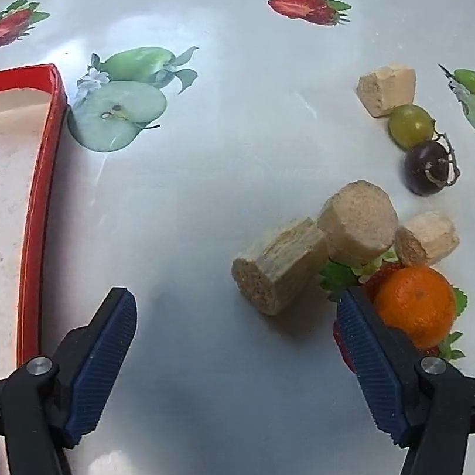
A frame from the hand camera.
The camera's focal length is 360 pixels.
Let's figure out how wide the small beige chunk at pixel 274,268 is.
About 2.4 cm
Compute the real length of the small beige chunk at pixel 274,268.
About 4.1 cm
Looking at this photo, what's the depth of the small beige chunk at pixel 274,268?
About 13.0 cm
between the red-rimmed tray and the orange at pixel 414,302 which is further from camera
The red-rimmed tray
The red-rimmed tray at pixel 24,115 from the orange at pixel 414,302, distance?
About 23.2 cm
